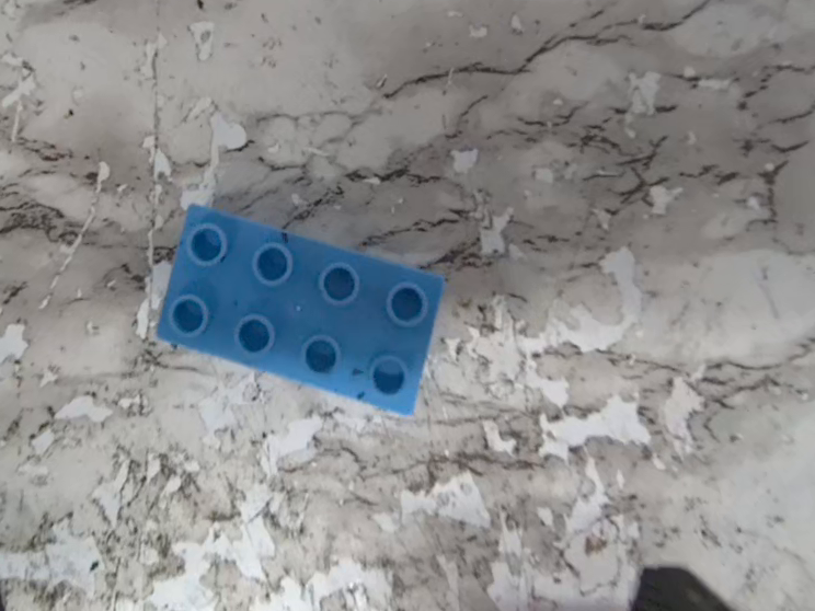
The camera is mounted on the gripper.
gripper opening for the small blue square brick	0.031m
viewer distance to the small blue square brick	0.175m
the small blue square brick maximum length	0.063m
